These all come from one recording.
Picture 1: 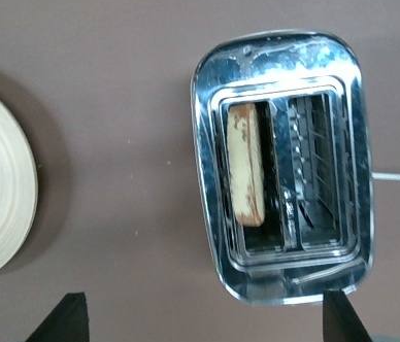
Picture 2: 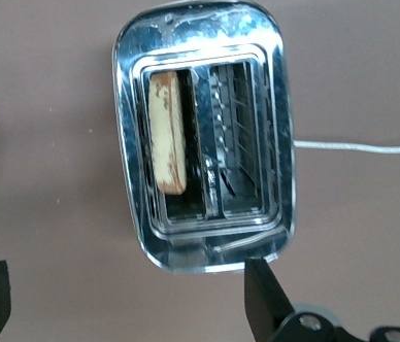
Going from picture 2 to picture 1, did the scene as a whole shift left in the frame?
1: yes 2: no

2

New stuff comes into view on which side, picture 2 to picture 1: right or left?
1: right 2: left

2

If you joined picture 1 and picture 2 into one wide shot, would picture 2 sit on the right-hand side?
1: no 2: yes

2

